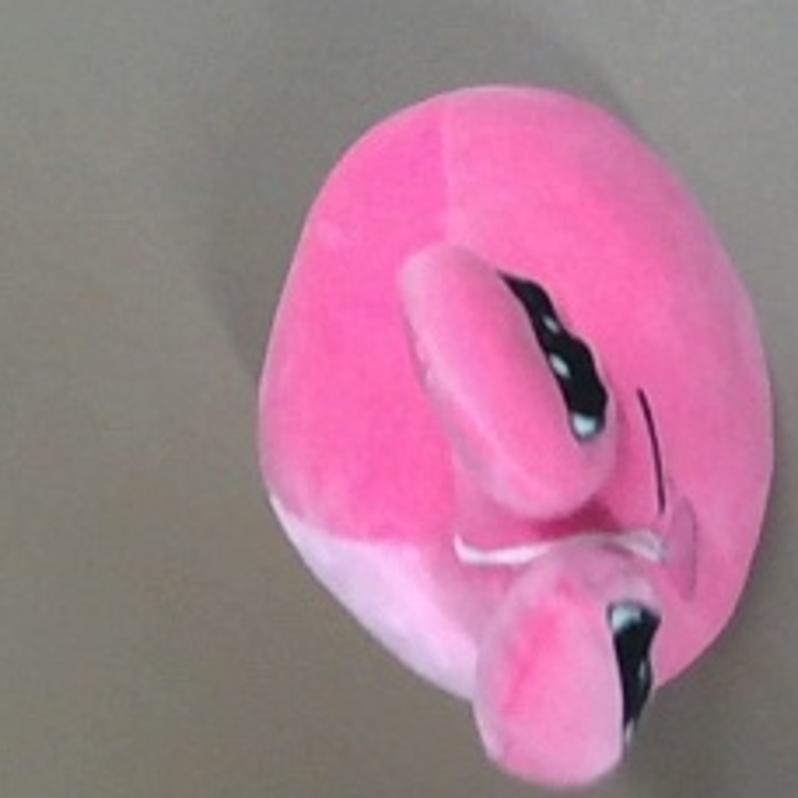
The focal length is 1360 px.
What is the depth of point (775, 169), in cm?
42.3
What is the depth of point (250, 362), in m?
0.464
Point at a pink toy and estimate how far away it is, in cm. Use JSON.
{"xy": [519, 383], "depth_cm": 27.0}
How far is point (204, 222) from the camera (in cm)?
45.4
